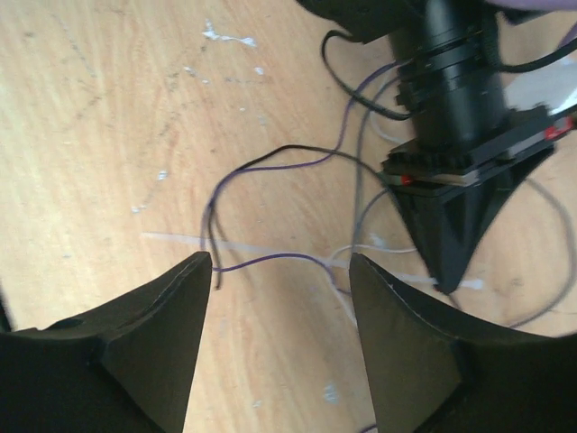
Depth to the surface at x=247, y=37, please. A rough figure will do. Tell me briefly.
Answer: Maybe 0.27 m.
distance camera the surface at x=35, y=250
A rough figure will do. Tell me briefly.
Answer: It's 0.22 m away.
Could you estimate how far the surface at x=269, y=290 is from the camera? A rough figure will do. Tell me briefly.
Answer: Roughly 0.25 m.
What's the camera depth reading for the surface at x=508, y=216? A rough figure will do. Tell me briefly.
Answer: Somewhere near 0.31 m.
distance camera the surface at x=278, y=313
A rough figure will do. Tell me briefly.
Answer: It's roughly 0.25 m from the lens.
